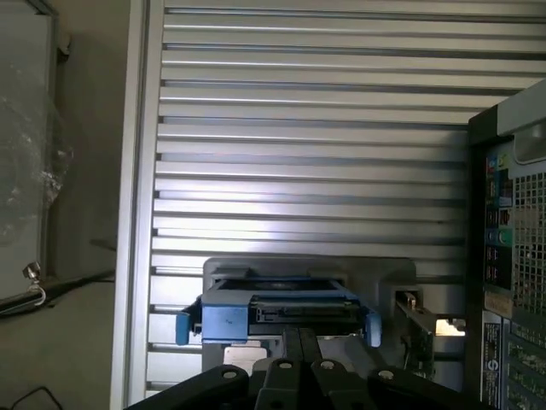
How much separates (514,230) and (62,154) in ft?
4.074

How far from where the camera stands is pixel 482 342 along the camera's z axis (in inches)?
12.62

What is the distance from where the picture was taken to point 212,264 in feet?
1.114

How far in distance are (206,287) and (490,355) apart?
28.3cm

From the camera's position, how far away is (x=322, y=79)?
0.352 m

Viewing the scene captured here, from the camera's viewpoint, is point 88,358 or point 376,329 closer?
point 376,329

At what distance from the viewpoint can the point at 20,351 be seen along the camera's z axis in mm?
1182

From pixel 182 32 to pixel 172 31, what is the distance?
1.2 cm

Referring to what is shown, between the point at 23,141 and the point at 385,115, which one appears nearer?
the point at 385,115

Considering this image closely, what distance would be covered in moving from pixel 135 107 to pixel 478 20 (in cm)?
37.3

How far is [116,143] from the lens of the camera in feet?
3.967

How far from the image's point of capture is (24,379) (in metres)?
1.175

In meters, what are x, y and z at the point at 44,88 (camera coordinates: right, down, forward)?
(-0.757, -0.401, 1.104)

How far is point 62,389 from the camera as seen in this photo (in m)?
1.167

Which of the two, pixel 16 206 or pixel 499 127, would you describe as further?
pixel 16 206

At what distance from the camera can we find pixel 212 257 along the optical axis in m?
0.346

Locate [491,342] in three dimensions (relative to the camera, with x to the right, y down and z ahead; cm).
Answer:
(21.1, 12.9, 31.9)

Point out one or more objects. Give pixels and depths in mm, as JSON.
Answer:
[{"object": "disk", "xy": [281, 313], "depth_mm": 193}, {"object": "case wall", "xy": [512, 255], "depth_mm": 286}]
